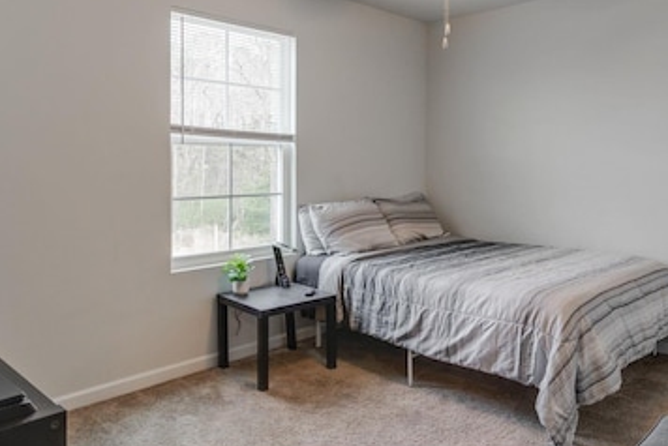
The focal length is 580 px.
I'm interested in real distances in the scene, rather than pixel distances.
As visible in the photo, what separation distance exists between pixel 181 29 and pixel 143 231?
3.89 feet

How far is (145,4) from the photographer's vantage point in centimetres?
317

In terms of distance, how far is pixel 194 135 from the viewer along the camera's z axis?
346 centimetres

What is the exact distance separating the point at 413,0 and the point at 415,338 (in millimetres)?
2491

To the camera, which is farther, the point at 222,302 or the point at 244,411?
the point at 222,302

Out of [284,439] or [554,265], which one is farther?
[554,265]

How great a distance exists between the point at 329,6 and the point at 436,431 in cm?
289

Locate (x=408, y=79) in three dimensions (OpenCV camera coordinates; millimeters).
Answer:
(624, -1198, 4678)

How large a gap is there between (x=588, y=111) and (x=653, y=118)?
1.46ft

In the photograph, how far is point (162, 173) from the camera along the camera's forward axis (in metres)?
3.32

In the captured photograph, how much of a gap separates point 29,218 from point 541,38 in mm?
3455

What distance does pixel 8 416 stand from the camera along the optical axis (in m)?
1.11

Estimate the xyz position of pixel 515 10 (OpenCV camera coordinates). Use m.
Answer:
(1.39, -1.63, 4.18)

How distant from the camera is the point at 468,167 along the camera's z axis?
4610 millimetres

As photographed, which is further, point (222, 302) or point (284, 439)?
point (222, 302)

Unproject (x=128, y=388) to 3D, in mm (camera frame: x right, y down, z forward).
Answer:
(-1079, 875, 3271)

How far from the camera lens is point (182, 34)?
3.39m

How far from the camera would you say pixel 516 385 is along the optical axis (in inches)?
126

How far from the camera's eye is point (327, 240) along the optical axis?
151 inches

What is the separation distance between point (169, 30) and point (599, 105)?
2819mm

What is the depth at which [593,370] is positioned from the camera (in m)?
2.46
